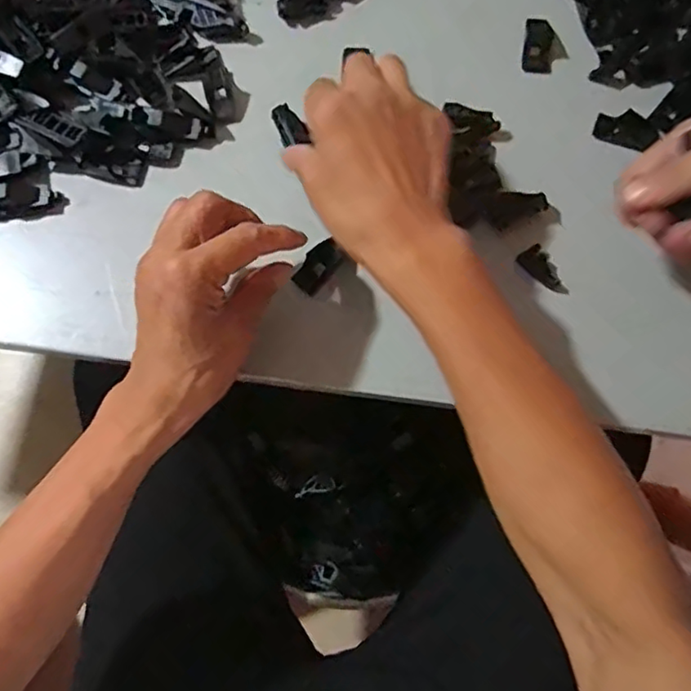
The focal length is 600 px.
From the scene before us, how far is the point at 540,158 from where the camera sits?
40.8 centimetres

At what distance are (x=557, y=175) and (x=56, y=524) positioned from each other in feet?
1.215

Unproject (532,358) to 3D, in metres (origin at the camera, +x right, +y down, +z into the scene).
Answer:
(0.092, 0.006, 0.296)

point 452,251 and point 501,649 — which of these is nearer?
point 452,251

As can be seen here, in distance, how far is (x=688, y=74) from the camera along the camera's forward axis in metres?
0.406

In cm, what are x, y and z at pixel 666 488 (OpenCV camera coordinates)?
(46.1, 20.6, 86.7)

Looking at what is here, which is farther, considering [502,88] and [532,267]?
[502,88]

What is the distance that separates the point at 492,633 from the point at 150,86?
461mm

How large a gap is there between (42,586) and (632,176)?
381mm

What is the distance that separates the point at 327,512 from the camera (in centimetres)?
56.1

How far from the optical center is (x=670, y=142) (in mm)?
318

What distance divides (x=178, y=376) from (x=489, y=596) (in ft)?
0.981

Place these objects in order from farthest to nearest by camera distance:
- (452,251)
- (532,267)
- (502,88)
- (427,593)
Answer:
(427,593) → (502,88) → (532,267) → (452,251)

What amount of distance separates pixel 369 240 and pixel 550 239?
5.70 inches

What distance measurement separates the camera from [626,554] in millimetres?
267

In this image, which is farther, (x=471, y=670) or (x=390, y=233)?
(x=471, y=670)

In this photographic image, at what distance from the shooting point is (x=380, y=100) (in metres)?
0.306

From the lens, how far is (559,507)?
0.952 ft

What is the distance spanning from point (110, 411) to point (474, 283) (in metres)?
0.202

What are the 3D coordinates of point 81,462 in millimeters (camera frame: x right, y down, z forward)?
(-142, 63, 325)

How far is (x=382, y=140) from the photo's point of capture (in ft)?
0.993

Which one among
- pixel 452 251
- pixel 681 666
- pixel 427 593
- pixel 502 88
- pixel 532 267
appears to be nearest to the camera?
pixel 681 666

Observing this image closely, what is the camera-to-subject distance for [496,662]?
0.423 metres
